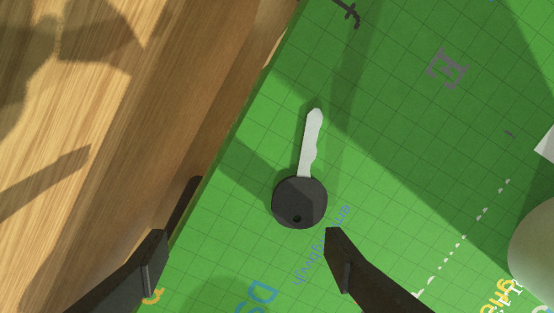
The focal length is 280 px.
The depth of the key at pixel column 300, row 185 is 0.129 m.
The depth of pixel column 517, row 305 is 0.169 m.
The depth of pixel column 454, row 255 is 0.155 m.
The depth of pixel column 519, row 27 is 0.132 m.
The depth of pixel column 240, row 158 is 0.125 m.
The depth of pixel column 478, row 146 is 0.142 m.
